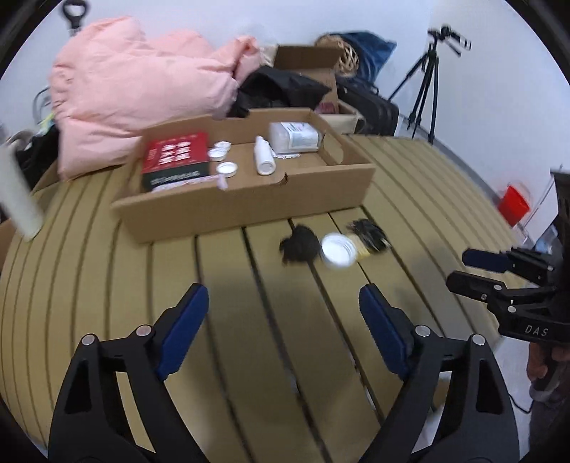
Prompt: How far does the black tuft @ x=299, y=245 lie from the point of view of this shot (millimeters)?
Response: 216

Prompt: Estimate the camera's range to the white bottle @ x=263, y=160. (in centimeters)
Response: 30.8

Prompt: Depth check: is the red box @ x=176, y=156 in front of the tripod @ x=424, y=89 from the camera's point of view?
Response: Yes.

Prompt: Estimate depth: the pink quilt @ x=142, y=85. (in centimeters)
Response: 25.4

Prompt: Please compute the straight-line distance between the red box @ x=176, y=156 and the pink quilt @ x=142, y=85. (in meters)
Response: 0.157

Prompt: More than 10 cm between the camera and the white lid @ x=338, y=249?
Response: Yes.

